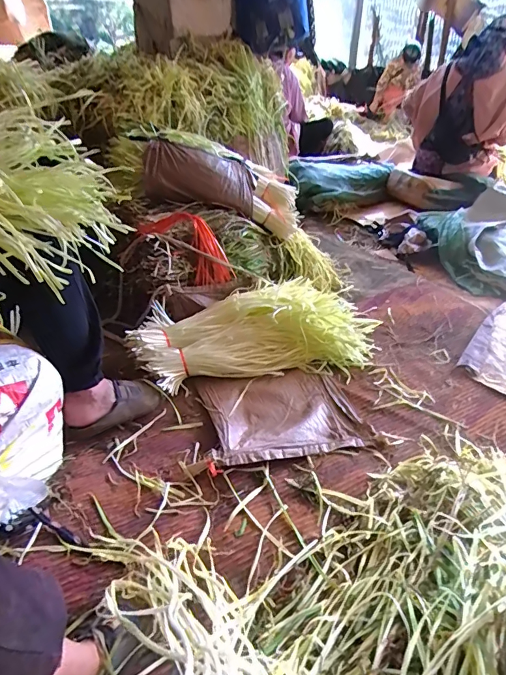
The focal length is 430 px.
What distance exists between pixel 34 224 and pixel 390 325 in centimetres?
97.8

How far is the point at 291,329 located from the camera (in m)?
1.09

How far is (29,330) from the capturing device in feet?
3.06

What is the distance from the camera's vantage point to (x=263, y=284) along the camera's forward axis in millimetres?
1290

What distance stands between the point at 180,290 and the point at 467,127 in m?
1.80

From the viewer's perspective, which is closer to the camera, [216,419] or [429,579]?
[429,579]

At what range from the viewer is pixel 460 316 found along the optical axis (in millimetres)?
1305

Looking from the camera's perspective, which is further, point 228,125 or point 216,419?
point 228,125

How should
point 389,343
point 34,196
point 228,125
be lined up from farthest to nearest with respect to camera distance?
point 228,125 → point 389,343 → point 34,196

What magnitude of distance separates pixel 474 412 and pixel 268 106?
149.2cm

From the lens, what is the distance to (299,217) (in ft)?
4.64

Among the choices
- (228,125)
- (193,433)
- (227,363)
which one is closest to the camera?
(193,433)

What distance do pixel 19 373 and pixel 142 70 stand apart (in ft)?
4.21

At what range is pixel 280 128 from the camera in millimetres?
1899

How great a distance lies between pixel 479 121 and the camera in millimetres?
2083

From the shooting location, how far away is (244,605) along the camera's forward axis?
63.3 cm

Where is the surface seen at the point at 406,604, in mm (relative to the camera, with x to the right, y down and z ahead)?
(208, 362, 578)

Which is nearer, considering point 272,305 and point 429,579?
point 429,579

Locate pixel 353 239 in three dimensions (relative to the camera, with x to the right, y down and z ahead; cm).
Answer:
(46.4, -45.2, 197.9)

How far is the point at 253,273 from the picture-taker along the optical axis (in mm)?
1278

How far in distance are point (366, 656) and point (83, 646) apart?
346mm

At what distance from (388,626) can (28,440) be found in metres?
0.63

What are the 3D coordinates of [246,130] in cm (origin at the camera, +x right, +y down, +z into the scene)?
(-2.8, -83.4, 172.6)
